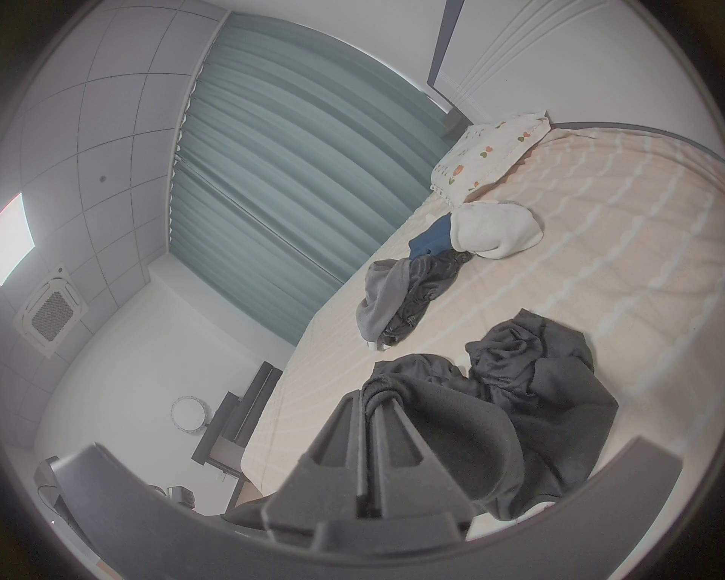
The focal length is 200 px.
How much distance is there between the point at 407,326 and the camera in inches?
17.65

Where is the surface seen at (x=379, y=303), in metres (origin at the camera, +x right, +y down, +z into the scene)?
(0.039, 0.032, 0.443)

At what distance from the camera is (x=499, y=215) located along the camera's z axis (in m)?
0.286

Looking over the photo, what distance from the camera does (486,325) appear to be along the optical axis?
0.278 meters

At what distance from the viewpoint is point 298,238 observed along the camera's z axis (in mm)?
1822

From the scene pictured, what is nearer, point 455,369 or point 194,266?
point 455,369

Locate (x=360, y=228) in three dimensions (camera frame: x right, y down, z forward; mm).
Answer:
(-20, -534, 1651)

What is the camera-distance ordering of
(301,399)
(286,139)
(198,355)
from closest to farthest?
1. (301,399)
2. (286,139)
3. (198,355)

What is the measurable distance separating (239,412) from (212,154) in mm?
3000

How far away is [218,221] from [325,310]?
169.2cm

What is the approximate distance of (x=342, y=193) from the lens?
1.495 m

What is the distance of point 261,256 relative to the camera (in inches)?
80.85

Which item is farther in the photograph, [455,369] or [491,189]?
[491,189]

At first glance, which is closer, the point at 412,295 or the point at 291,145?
the point at 412,295

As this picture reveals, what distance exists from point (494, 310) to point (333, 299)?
1.403m

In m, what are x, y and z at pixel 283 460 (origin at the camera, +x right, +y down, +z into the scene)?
(-0.271, 0.587, 0.510)

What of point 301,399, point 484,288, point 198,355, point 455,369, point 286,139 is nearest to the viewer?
point 455,369

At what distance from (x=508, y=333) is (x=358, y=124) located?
1589 mm

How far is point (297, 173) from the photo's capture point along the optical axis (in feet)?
4.738

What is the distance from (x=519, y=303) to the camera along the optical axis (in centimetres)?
24.5

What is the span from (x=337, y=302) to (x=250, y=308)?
6.466 feet

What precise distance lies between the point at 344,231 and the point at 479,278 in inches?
58.61

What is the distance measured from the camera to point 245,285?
7.877 ft
